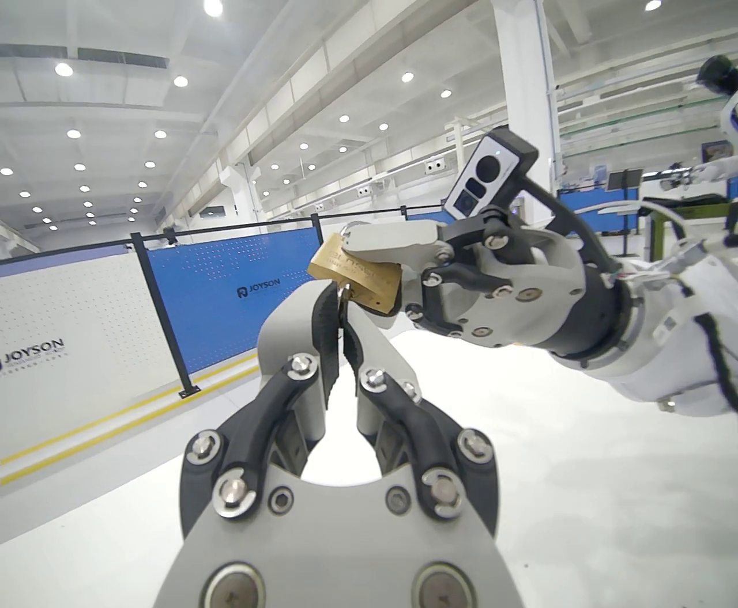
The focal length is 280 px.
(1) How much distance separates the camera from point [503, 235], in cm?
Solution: Close to 12.2 centimetres.
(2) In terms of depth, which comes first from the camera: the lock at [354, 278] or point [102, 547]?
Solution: The lock at [354, 278], by the look of it.
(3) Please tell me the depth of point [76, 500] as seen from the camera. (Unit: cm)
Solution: Estimated at 110.4 centimetres.
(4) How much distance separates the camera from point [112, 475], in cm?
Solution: The camera is 123.3 centimetres from point [112, 475].
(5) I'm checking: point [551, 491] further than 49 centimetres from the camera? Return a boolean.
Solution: false
